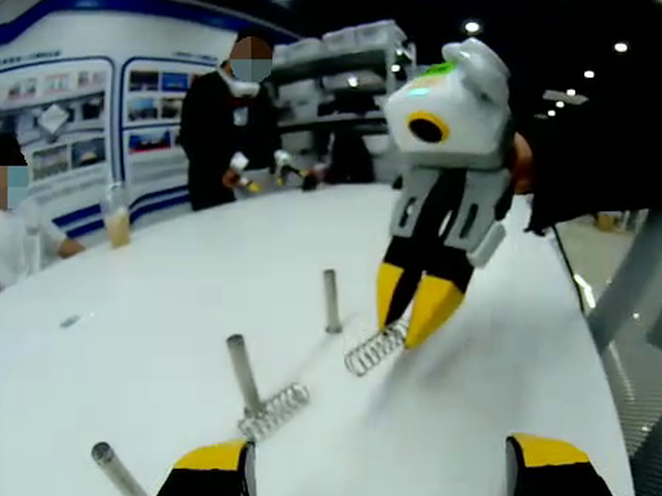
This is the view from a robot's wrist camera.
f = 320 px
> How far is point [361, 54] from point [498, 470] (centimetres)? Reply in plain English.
Measured point to point, point [361, 54] and point [498, 470] are 265.4 centimeters apart.
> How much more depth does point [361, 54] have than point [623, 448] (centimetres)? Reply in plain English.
Relative to point [623, 448], point [361, 54] is further back by 209.5 centimeters.
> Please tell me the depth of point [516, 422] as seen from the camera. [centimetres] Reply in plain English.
The range from the camera to point [516, 422] is 15.7 centimeters.
